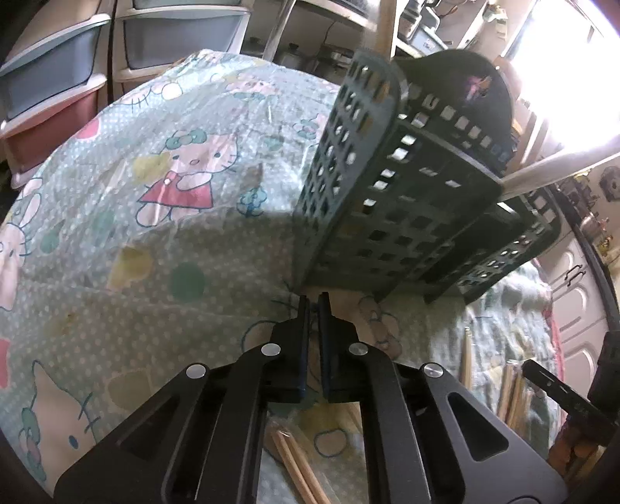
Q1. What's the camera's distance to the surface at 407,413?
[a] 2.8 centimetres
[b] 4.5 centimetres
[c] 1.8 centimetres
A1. [b] 4.5 centimetres

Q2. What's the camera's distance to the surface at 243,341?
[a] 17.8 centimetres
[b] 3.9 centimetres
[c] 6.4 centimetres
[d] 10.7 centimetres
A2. [d] 10.7 centimetres

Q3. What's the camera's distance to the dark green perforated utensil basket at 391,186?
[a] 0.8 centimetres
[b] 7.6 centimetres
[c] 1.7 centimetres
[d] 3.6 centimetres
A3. [b] 7.6 centimetres

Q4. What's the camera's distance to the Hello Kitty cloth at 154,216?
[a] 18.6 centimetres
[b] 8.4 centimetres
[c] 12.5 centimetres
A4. [c] 12.5 centimetres

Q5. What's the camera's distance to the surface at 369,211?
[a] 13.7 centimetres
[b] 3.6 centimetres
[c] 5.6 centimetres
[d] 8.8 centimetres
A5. [d] 8.8 centimetres

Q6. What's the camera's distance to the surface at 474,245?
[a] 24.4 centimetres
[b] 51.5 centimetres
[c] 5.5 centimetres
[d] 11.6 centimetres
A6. [d] 11.6 centimetres

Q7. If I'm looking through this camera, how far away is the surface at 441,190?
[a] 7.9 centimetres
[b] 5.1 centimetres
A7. [a] 7.9 centimetres

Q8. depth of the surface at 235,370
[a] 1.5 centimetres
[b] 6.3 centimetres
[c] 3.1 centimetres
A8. [b] 6.3 centimetres

